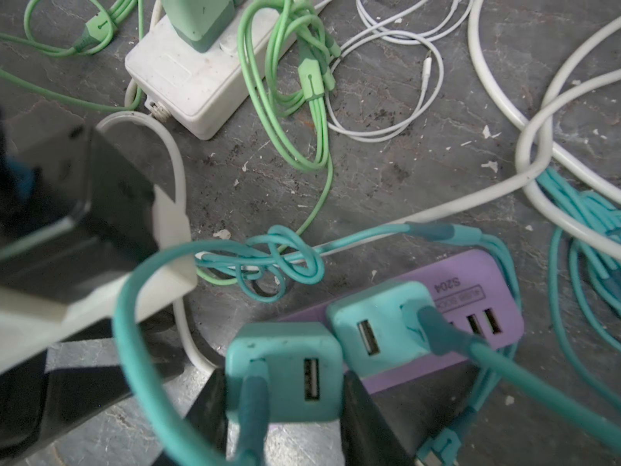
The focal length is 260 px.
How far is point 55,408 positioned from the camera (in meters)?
0.096

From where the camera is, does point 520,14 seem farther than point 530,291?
Yes

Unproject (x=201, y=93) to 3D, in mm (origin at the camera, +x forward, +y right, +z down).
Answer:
(176, -77, -91)

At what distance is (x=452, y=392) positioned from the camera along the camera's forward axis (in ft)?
0.557

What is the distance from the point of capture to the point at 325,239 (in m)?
0.187

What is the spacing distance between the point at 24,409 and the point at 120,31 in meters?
0.280

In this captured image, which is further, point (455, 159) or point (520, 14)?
point (520, 14)

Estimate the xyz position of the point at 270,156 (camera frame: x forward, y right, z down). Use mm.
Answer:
(200, -32, -55)

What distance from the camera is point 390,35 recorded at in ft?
0.723

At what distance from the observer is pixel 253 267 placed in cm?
16.8

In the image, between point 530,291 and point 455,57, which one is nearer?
point 530,291

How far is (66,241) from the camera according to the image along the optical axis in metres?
0.056

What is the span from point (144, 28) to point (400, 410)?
0.351 m

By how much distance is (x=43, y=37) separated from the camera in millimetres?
223

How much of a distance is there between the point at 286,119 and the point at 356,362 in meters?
0.171

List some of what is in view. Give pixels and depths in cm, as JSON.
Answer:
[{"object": "white power strip", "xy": [189, 76], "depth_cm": 17.8}, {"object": "green charger", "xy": [201, 20], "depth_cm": 16.1}]

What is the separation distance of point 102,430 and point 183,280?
0.170 m

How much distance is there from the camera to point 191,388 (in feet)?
0.550
